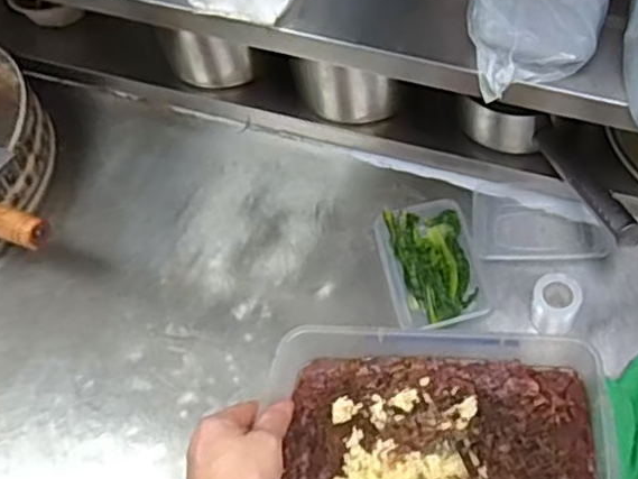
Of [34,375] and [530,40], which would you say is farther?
[34,375]

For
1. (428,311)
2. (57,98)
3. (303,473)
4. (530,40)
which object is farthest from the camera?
(57,98)

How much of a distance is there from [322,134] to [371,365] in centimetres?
36.9

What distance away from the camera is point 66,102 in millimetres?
1082

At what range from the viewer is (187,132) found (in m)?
1.009

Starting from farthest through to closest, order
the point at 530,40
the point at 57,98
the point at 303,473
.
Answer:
the point at 57,98 → the point at 303,473 → the point at 530,40

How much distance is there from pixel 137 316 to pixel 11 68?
381 mm

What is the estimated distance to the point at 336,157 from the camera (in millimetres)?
948

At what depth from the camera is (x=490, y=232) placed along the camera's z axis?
2.788 ft

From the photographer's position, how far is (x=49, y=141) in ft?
3.304

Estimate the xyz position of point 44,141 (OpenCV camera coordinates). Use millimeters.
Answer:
(-339, -131, 992)

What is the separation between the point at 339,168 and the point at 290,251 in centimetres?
13.8

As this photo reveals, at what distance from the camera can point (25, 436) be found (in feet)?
2.622

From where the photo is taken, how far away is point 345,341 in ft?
2.336

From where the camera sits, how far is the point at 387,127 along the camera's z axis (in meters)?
0.941

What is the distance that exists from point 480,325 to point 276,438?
270 millimetres

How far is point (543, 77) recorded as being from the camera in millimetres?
593

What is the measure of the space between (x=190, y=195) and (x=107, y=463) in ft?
1.071

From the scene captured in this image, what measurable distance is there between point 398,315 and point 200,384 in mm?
214

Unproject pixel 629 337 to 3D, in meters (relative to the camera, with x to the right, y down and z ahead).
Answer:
(0.344, 0.111, 0.748)

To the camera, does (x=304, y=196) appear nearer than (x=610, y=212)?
No

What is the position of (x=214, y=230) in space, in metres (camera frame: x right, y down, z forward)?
(-0.118, -0.015, 0.910)

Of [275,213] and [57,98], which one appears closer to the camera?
[275,213]
